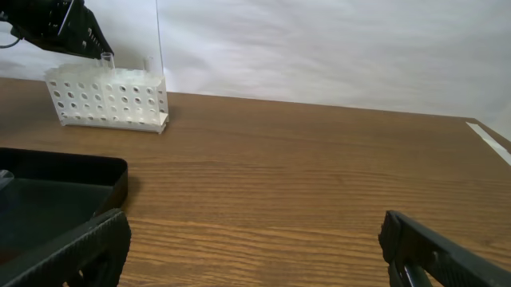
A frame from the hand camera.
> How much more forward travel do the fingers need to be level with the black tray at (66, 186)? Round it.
16cm
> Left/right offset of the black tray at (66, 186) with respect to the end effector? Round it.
Left: 25cm
